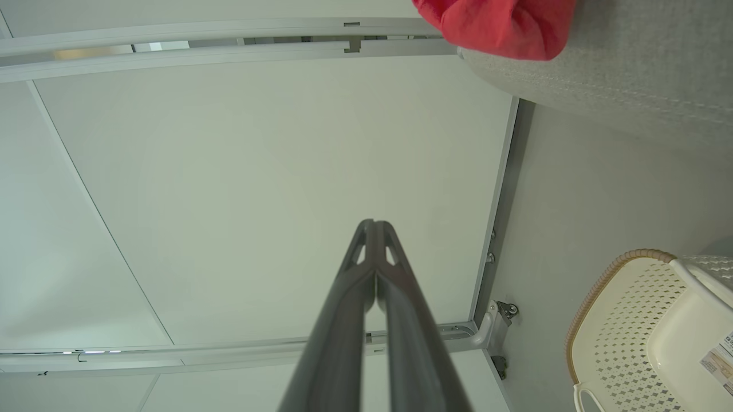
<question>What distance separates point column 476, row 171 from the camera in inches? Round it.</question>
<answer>31 in</answer>
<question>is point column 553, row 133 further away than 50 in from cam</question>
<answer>no</answer>
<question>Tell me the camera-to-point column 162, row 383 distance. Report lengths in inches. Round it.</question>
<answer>36 in</answer>
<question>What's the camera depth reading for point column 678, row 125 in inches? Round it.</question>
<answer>6 in</answer>
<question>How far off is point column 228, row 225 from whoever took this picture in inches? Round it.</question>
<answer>33 in</answer>
